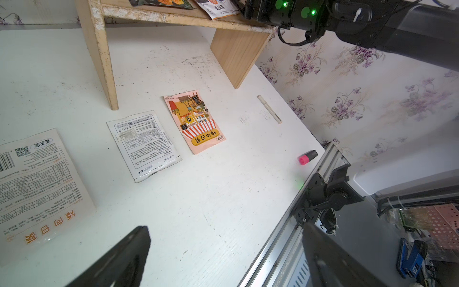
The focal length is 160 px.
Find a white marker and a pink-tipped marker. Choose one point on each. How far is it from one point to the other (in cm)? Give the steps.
White marker: pixel (260, 98), depth ≈ 62.7 cm
Pink-tipped marker: pixel (311, 154), depth ≈ 59.6 cm
Gap across the image ≈ 27.4 cm
Depth gap = 62.7 - 59.6 = 3.1 cm
Distance = sqrt(gap across the image^2 + depth gap^2) = sqrt(27.4^2 + 3.1^2) = 27.6 cm
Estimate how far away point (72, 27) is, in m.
0.432
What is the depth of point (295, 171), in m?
0.540
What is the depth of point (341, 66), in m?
0.603
